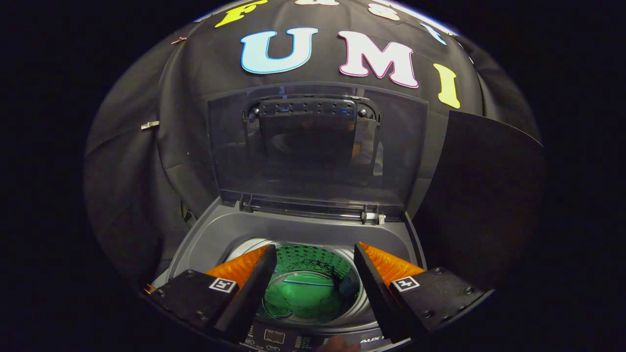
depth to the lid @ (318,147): 8.5in
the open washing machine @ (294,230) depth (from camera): 10.0in
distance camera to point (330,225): 9.7in
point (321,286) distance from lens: 8.7in
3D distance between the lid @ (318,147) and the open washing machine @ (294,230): 6.1in
